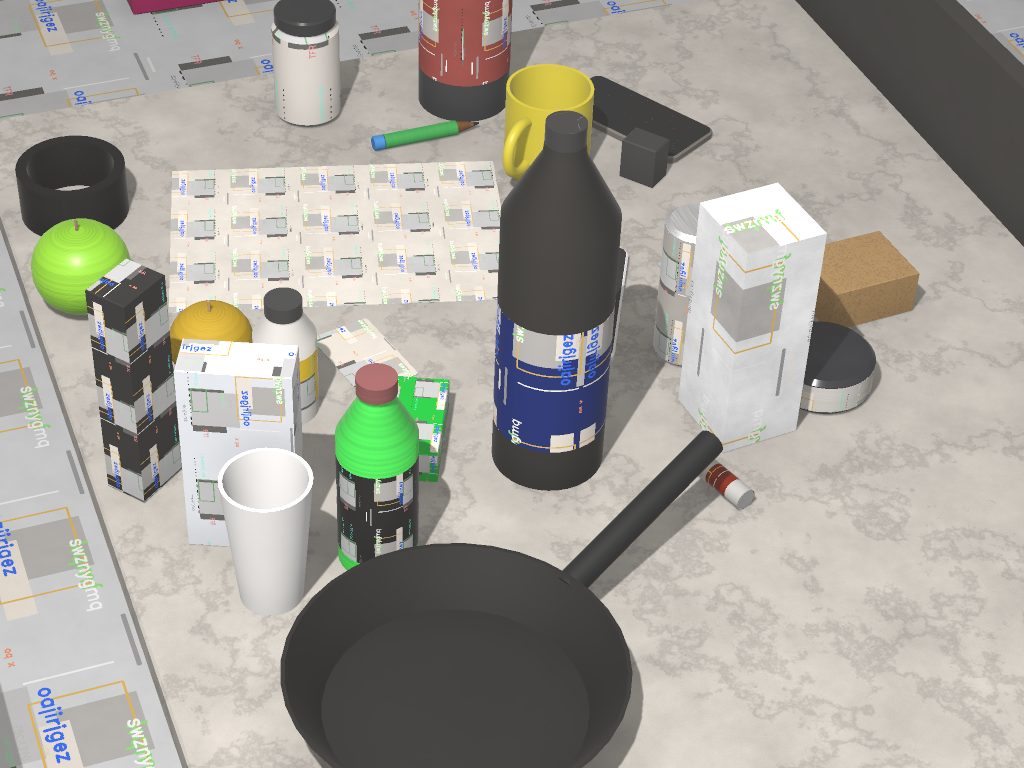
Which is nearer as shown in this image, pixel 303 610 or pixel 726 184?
pixel 303 610

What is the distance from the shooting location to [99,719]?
2636mm

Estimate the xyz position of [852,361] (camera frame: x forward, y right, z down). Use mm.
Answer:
(1747, 277, -18)

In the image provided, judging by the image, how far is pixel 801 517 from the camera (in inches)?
65.18

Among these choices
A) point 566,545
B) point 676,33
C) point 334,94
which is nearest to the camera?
point 566,545

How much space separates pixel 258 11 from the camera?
392.8 cm

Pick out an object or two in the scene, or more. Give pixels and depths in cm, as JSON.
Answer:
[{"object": "box", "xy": [231, 418], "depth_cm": 152.7}, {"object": "pan", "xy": [471, 651], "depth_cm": 153.2}]

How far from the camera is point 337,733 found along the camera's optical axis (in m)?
1.471

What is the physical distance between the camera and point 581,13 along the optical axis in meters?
3.961

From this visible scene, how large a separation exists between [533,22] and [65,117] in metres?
1.987

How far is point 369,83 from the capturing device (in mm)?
2106

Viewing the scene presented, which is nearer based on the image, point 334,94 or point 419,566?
point 419,566

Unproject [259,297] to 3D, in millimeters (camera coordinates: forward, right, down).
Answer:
(1841, -216, -74)

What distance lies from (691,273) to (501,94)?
419 millimetres

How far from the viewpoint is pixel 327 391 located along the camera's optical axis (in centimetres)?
175.0

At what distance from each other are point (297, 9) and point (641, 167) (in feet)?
1.147

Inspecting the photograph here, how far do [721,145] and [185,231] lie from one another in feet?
1.690

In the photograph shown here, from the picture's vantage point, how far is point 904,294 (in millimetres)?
1840
